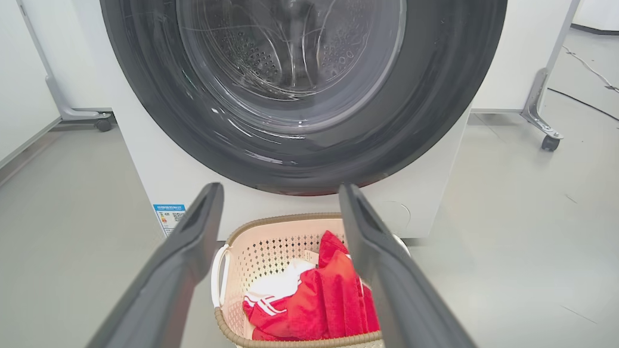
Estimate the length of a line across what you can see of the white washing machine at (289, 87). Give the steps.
True size ≈ 52.0 cm
Edge pixels: (104, 87), (478, 87)
Size in pixels = 478 - 104 = 374 px
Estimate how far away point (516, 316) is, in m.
0.481
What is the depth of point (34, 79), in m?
0.872
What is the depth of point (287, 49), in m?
0.454
